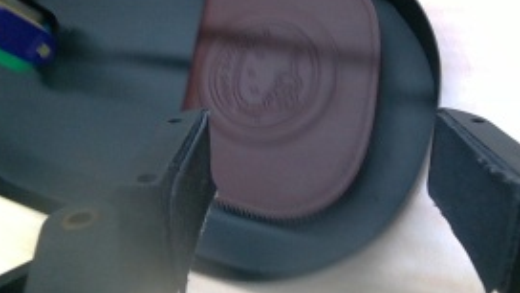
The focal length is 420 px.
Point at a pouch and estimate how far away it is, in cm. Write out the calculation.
Pixel: (291, 73)
Endpoints: (191, 76), (376, 106)
Apparent size = √((376 - 191)² + (106 - 76)²) = 187 px
True size ≈ 8.4 cm
Distance from the camera = focal length × true size / apparent size = 420 × 8.4 / 187 = 18.9 cm
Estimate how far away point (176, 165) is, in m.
0.08
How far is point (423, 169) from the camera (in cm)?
17.1
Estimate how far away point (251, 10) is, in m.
0.19
